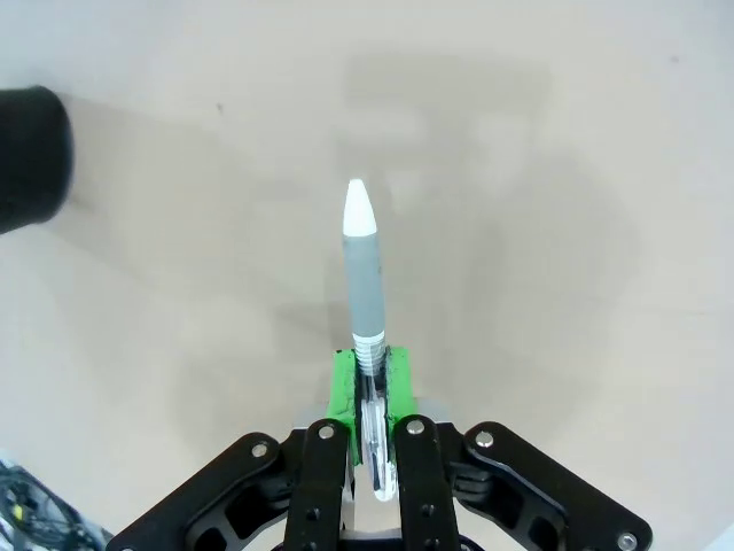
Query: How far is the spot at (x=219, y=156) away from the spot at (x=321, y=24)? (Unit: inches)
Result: 2.7 in.
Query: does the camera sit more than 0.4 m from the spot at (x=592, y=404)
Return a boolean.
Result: False
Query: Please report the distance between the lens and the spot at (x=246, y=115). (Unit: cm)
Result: 15.6 cm.
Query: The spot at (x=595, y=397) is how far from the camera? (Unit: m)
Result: 0.184 m.
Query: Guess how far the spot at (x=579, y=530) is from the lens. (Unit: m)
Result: 0.066 m.
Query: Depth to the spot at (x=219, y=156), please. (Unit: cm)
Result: 16.3 cm.
